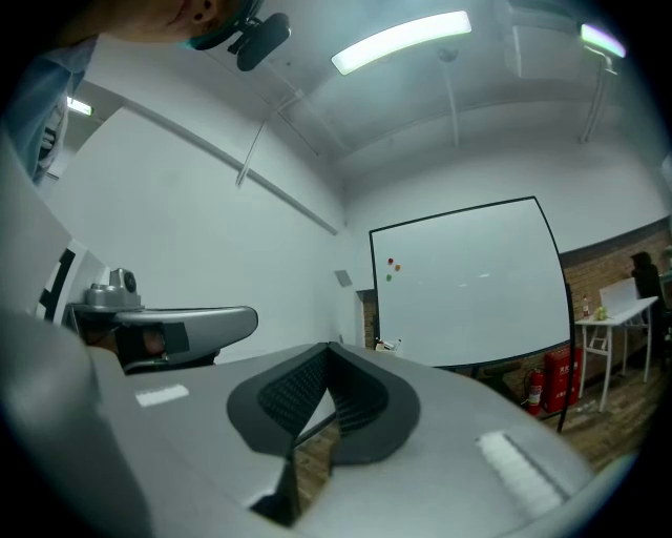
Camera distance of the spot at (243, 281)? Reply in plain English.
The z-distance from the camera to the spot at (243, 281) is 90.5 cm.
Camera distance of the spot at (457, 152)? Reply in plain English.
The z-distance from the camera to the spot at (457, 152) is 142.6 cm.
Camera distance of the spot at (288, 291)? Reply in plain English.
The z-distance from the camera to the spot at (288, 291) is 118.6 cm.
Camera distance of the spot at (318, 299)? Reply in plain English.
The z-distance from the camera to the spot at (318, 299) is 146.1 cm.
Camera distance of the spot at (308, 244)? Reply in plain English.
The z-distance from the camera to the spot at (308, 244) is 149.4 cm.
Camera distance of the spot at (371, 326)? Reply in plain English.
The z-distance from the camera to the spot at (371, 326) is 174.2 cm.
